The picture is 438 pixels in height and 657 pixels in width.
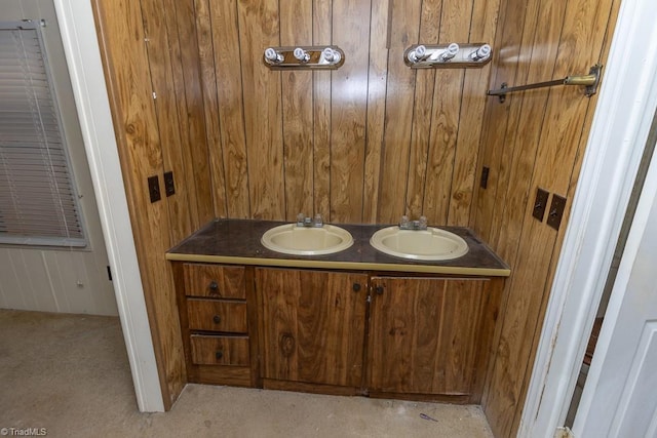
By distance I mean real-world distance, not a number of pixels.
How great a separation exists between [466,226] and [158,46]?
1809 millimetres

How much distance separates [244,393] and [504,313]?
1.35 metres

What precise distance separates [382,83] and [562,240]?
1144mm

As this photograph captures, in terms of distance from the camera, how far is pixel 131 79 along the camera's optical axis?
1.24m

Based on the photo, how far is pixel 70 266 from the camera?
2.25 metres

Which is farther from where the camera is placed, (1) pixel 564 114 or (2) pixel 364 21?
(2) pixel 364 21

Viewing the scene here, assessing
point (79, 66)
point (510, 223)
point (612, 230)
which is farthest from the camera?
point (510, 223)

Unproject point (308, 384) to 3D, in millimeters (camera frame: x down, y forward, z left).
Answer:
(863, 1687, 105)

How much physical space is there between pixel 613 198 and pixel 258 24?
1.71 meters

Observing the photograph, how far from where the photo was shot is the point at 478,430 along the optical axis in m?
1.50

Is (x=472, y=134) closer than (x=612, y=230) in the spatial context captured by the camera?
No

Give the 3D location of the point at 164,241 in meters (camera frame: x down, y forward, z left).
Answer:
(0.11, 1.50, 0.76)

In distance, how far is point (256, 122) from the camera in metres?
1.85

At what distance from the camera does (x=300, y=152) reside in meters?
1.87

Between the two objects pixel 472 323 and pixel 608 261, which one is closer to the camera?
pixel 608 261

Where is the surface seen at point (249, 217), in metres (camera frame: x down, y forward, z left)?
(-0.01, 2.01, 0.49)

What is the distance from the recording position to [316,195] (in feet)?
6.33

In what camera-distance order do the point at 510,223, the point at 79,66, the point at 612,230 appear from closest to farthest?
the point at 612,230 < the point at 79,66 < the point at 510,223

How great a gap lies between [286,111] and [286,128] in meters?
0.09

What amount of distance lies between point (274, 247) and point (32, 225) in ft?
6.02

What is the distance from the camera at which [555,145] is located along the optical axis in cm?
109

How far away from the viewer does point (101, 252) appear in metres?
2.20

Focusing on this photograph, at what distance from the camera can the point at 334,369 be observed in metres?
1.62
